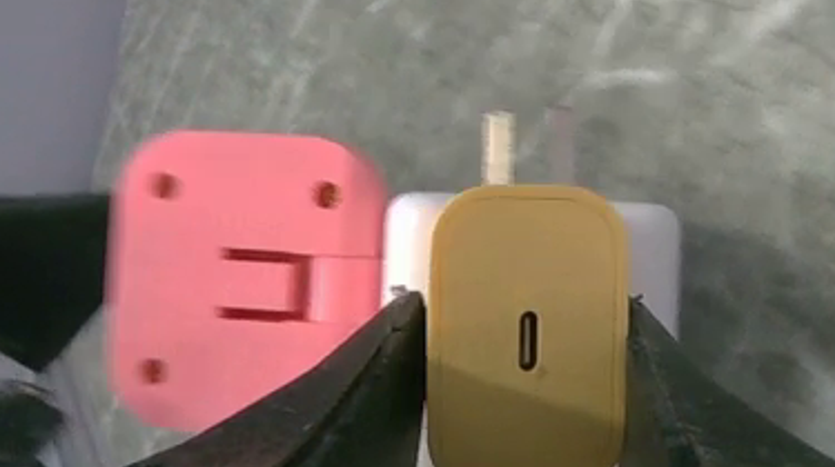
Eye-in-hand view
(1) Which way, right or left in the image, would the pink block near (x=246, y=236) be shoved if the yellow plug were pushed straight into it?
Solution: left
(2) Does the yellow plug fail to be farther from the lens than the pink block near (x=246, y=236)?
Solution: yes
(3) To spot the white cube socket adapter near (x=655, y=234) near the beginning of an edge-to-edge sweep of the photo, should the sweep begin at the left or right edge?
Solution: right
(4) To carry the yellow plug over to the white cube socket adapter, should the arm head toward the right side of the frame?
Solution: yes
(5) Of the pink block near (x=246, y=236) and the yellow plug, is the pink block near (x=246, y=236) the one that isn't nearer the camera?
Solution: yes
